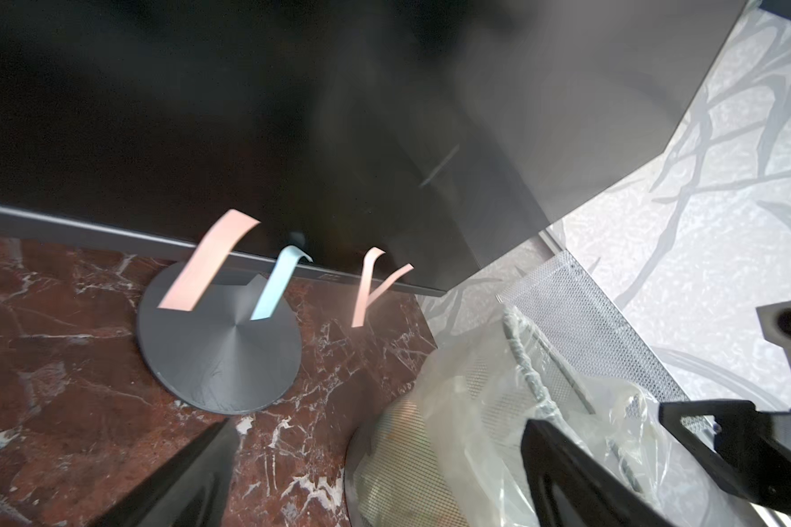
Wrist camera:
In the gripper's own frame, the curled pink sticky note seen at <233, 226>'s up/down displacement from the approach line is 1.1 inches up.
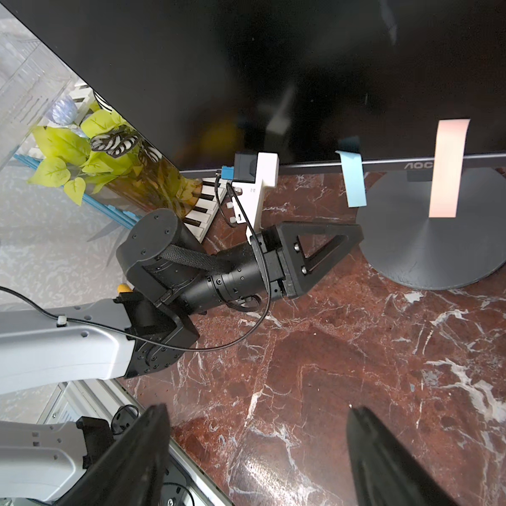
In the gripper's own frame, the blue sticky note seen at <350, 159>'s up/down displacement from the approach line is 1.6 inches up.
